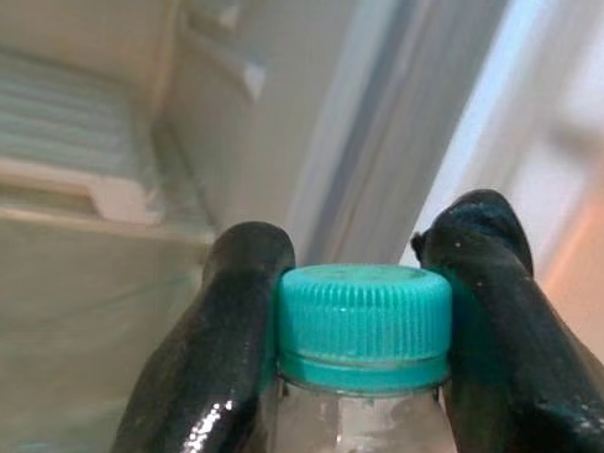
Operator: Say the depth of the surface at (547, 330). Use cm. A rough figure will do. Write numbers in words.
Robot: Six centimetres.
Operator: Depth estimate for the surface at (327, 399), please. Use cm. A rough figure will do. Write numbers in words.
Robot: Eight centimetres.
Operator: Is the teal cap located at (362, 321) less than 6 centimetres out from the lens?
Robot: Nope.
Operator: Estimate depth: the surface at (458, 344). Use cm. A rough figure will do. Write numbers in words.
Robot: Eight centimetres.
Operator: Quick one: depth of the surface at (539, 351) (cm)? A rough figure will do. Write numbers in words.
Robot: Six centimetres.
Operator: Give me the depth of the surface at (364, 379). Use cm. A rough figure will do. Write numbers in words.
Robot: Seven centimetres.
